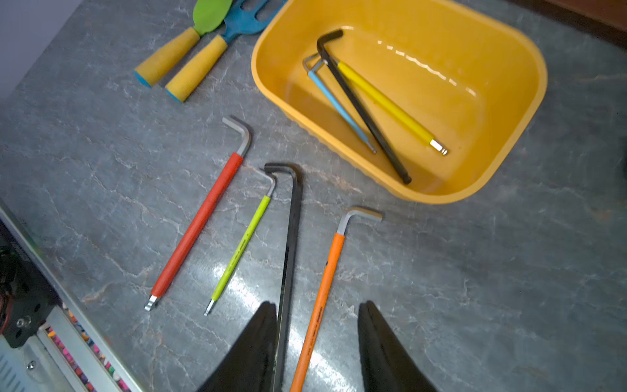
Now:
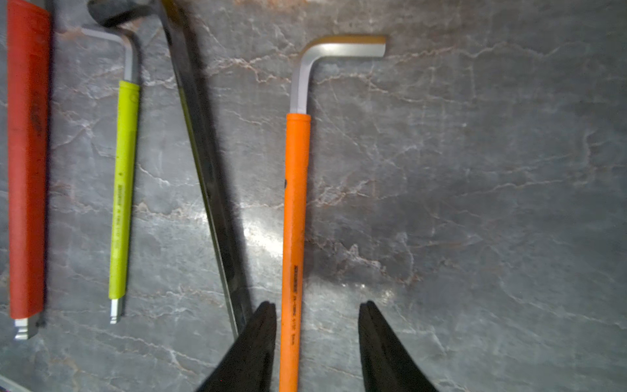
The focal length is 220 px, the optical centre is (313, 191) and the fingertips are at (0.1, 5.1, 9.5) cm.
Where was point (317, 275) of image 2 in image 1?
[329, 318]
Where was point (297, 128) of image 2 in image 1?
[338, 239]
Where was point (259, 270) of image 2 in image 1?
[298, 306]
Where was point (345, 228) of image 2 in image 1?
[349, 295]
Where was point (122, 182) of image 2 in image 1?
[246, 238]
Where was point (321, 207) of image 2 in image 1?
[339, 280]
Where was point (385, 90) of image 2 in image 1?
[380, 234]
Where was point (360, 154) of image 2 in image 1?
[364, 259]
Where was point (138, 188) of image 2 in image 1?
[250, 243]
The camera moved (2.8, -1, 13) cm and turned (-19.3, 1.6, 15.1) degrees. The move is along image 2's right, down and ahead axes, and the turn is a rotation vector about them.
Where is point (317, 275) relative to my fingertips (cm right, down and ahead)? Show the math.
In image 1: (329, 318)
Lens distortion: small, but non-square pixels can throw off triangulation
Depth ≈ 12.2 cm
Right of the camera ≈ 0.2 cm
Down from the camera ≈ 4.3 cm
From the fingertips = (right, down, depth) - fingertips = (0.2, 4.3, 12.2) - (0.1, 5.1, 9.5) = (0.1, -0.8, 2.7) cm
Between the fingers? no
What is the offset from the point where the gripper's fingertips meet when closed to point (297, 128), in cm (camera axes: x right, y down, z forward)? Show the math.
In image 1: (338, 239)
Lens distortion: small, but non-square pixels can throw off triangulation
Depth ≈ 10.1 cm
Right of the camera ≈ -0.8 cm
Down from the camera ≈ -2.7 cm
From the fingertips = (right, down, depth) - fingertips = (-0.8, -2.7, 10.1) - (0.1, 5.1, 9.5) = (-0.9, -7.8, 0.6) cm
Between the fingers? no
